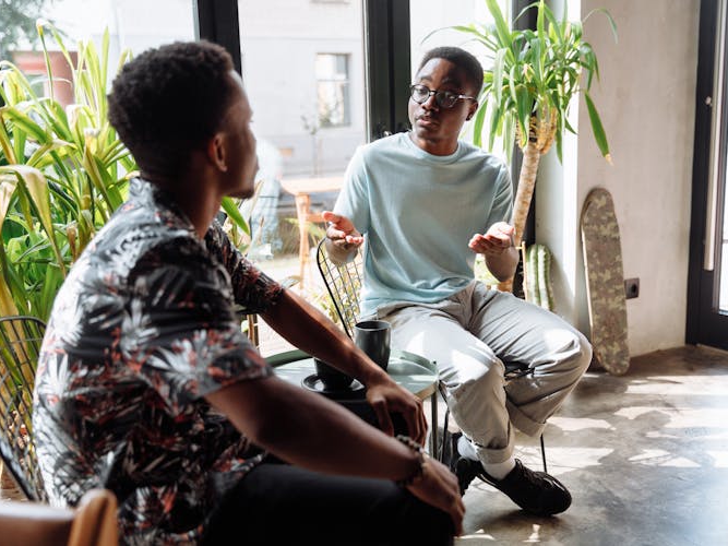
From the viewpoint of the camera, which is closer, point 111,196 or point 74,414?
point 74,414

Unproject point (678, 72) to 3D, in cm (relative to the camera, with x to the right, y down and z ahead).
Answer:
(145, -92, 348)

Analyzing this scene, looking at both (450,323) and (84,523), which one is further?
(450,323)

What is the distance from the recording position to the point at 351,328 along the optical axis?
2392 millimetres

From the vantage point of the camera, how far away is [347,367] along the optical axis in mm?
1476

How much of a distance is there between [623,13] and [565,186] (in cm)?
77

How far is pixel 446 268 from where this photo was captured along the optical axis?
2298mm

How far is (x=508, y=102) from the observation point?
2.84m

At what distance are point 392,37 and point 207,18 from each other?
2.41 ft

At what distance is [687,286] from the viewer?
3.73 metres

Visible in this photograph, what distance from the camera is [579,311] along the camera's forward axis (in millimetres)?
3431

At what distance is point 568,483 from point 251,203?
4.40 feet

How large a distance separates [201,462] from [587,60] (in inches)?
91.8

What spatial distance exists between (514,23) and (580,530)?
218 centimetres

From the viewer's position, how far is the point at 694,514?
2188 mm

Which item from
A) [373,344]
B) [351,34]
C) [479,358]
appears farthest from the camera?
[351,34]

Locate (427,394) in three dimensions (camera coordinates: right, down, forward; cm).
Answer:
(13, 25, 156)

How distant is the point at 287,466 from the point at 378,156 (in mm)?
1280

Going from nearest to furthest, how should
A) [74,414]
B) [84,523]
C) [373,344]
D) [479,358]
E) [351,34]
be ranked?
1. [84,523]
2. [74,414]
3. [373,344]
4. [479,358]
5. [351,34]

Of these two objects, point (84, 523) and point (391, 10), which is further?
point (391, 10)

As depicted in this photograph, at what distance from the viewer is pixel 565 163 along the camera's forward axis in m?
3.34

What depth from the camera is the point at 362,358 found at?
4.84 ft

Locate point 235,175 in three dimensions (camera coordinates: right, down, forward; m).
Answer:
(-0.20, -0.15, 1.18)
